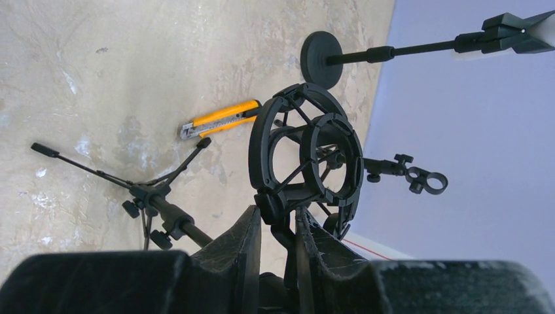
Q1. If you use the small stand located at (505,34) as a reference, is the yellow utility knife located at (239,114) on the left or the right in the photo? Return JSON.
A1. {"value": "left"}

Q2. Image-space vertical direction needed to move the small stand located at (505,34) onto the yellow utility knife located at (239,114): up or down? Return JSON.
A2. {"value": "down"}

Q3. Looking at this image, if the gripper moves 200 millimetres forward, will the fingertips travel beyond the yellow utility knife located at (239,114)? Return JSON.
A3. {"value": false}

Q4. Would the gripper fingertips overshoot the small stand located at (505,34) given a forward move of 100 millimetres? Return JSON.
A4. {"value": false}

